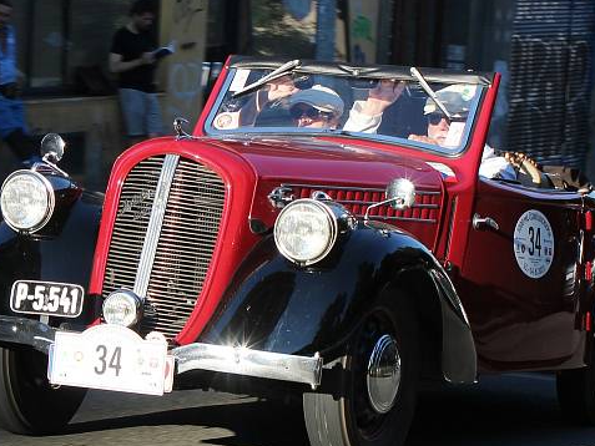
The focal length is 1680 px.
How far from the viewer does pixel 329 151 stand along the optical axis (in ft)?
23.1

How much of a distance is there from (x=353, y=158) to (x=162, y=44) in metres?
11.5

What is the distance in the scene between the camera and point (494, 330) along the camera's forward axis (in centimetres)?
721

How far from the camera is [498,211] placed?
23.8ft

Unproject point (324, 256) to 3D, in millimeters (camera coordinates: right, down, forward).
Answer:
(99, 119, 6048)

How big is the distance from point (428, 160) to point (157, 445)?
1.72 metres

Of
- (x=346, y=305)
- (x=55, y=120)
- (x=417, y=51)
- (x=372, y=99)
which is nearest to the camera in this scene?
(x=346, y=305)

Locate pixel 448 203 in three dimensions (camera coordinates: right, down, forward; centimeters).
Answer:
(63, -8, 704)

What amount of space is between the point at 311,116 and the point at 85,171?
32.4ft

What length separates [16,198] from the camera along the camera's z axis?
21.7 ft

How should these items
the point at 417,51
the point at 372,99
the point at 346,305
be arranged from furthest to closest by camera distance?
1. the point at 417,51
2. the point at 372,99
3. the point at 346,305

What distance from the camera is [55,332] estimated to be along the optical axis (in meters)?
6.14

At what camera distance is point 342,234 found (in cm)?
616

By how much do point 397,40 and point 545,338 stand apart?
14635 mm

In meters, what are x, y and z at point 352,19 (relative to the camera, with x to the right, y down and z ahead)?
(0.68, -2.52, 20.74)

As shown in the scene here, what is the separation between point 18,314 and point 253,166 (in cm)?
107

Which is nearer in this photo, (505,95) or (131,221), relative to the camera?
(131,221)

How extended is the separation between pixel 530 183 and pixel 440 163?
807 millimetres

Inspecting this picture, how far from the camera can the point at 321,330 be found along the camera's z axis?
19.6 ft

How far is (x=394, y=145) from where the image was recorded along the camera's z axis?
744cm

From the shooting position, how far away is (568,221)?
780 cm

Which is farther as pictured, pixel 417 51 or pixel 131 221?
pixel 417 51

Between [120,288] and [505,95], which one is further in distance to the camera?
[505,95]
